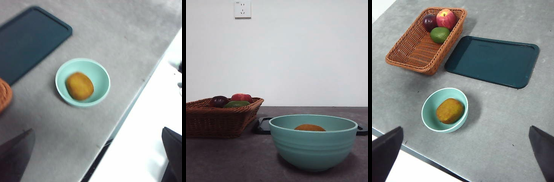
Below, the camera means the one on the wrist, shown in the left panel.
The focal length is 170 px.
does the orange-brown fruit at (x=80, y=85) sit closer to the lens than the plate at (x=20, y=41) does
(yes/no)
Yes.

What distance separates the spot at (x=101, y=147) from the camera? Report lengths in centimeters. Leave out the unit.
37.1

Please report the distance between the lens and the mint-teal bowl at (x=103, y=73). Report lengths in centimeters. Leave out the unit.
41.6

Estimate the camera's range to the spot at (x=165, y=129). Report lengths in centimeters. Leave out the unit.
11.5

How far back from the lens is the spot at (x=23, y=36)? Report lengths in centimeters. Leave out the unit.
48.8

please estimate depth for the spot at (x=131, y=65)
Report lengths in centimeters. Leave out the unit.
49.1

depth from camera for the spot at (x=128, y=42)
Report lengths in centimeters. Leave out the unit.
53.4

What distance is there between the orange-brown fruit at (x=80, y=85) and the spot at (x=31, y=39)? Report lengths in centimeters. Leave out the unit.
21.6

